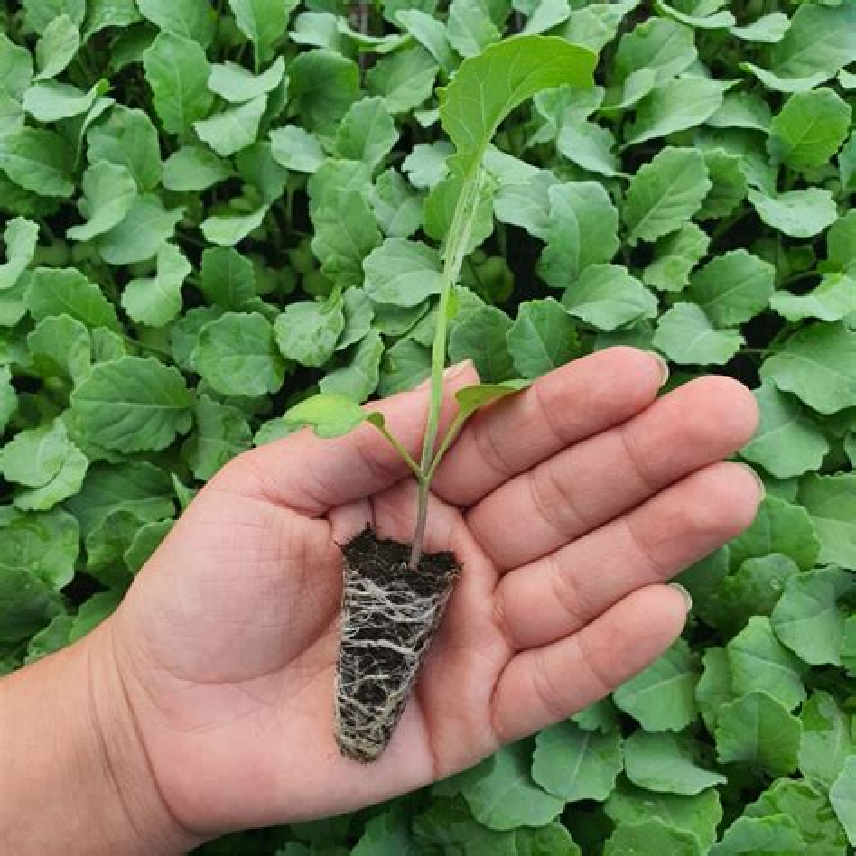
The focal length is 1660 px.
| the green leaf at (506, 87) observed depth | 0.405 metres |
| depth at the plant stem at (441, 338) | 0.441 metres |
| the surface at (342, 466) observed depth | 0.456 metres |
